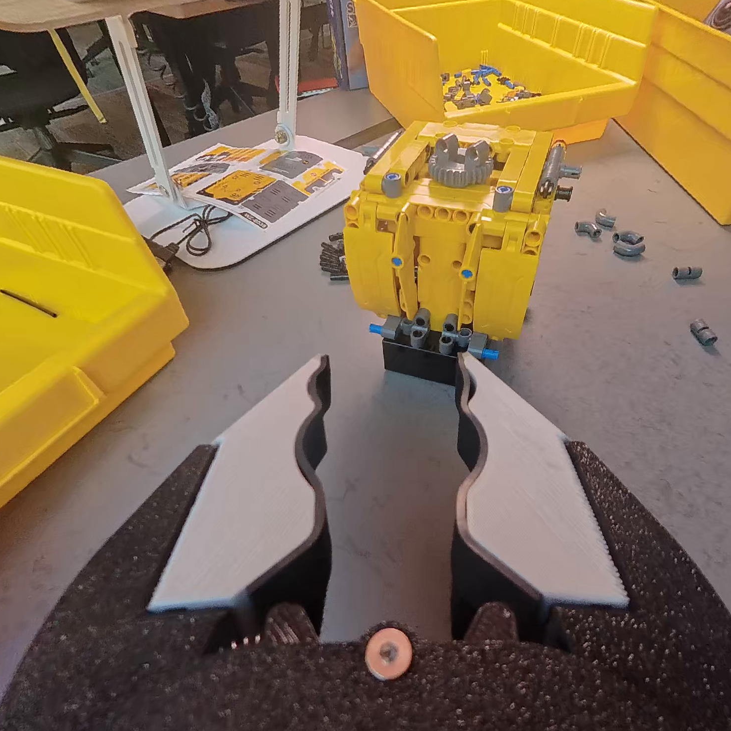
distance from point (325, 596) to point (129, 244), in meters? ~0.197m.
Tell me how far into the scene point (354, 129) sits, measured from the camera. Use meters. ~0.512m.
Depth of point (9, 246) from the viewer, in meters? ~0.287m.
